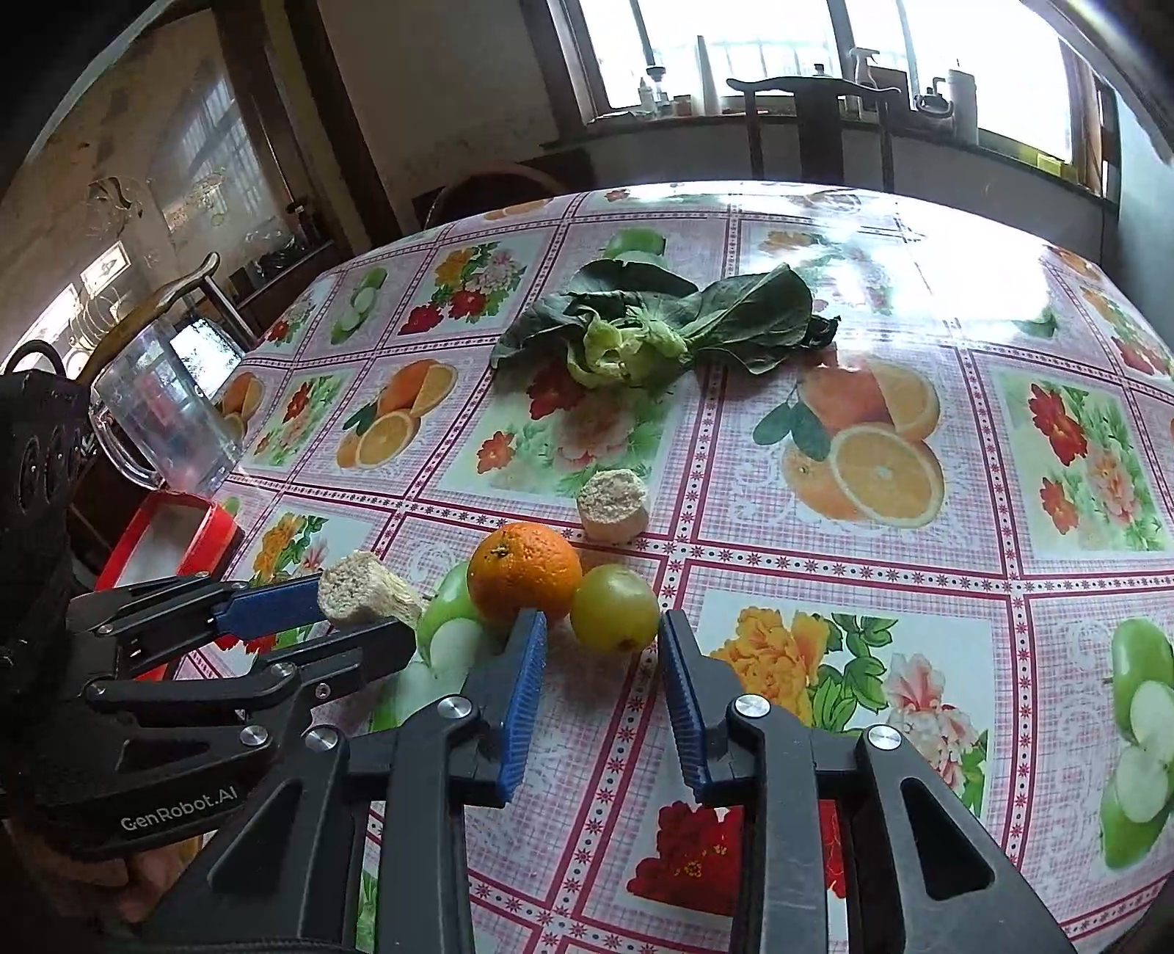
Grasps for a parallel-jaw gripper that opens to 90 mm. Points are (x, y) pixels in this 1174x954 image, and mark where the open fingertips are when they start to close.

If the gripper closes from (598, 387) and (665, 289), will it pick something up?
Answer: No

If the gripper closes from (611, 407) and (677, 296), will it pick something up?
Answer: Yes

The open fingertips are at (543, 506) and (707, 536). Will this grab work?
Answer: Yes

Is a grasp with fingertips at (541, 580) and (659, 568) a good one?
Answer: No

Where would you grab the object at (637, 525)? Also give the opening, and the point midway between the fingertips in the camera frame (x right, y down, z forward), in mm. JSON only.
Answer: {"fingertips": [[551, 484], [705, 561]], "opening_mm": 68, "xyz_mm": [8, 5, 155]}

